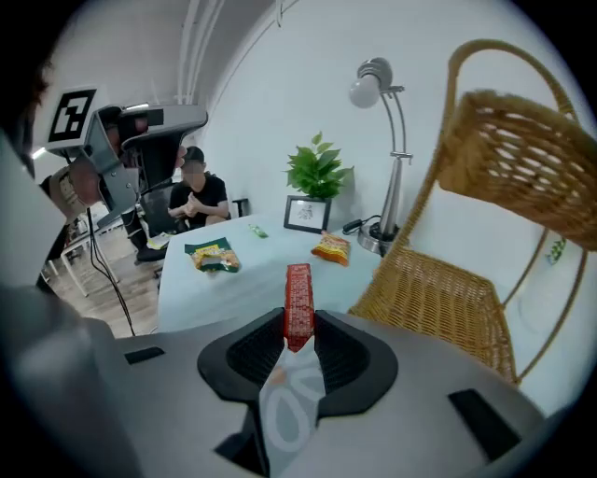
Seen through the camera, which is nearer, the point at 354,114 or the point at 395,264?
the point at 395,264

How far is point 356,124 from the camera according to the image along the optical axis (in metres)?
0.380

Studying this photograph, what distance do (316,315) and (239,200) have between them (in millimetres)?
1436

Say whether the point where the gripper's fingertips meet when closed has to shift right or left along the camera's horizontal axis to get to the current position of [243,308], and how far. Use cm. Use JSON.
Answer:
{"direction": "left", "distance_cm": 7.9}

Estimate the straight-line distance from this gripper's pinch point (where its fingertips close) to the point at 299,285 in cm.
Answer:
2.1

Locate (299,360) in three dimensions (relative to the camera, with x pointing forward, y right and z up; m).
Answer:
(0.131, 0.000, -0.136)

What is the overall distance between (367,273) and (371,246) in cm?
10.1

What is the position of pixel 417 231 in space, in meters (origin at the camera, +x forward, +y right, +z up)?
(0.345, 0.346, 0.028)

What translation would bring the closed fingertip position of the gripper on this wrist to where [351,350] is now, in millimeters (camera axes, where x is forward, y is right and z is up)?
(-44, 34, -6)

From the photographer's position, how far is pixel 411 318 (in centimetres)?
14.5

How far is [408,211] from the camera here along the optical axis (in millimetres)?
355

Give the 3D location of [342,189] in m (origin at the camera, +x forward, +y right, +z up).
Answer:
(0.511, 0.164, 0.198)

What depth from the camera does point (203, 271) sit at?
9.63 inches

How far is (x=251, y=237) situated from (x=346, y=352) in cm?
40.3

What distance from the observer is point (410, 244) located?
1.195ft

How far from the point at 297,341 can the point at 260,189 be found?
3.570ft

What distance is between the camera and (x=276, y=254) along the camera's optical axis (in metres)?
0.336

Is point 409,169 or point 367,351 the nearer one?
point 367,351

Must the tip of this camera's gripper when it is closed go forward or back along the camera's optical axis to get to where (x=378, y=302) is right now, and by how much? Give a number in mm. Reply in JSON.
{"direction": "forward", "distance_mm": 70}

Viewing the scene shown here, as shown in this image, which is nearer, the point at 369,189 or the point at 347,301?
the point at 347,301

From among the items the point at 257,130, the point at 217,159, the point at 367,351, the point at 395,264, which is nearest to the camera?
the point at 367,351

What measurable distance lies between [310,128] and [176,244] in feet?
2.292

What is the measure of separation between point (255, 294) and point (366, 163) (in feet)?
1.627

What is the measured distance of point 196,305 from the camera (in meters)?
0.191

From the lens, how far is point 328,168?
360 mm

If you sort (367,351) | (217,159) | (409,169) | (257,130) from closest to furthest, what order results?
(367,351), (409,169), (257,130), (217,159)

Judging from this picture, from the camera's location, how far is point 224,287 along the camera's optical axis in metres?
0.235
